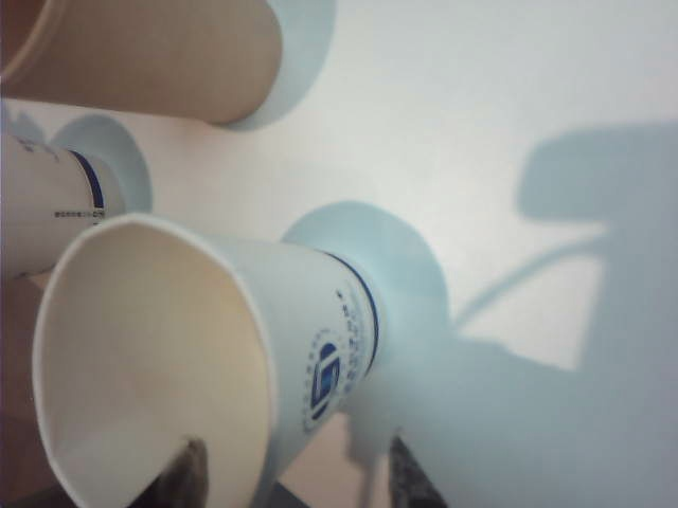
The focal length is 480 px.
| farther from lens, the spot at pixel (x=269, y=341) or the spot at pixel (x=163, y=280) | the spot at pixel (x=163, y=280) |
| farther from lens, the spot at pixel (x=69, y=310) or the spot at pixel (x=423, y=188) | the spot at pixel (x=423, y=188) |
| farther from lens, the spot at pixel (x=628, y=164) or the spot at pixel (x=274, y=89) | the spot at pixel (x=274, y=89) |
| dist the spot at pixel (x=163, y=280) to the spot at pixel (x=628, y=164) | 135 mm |
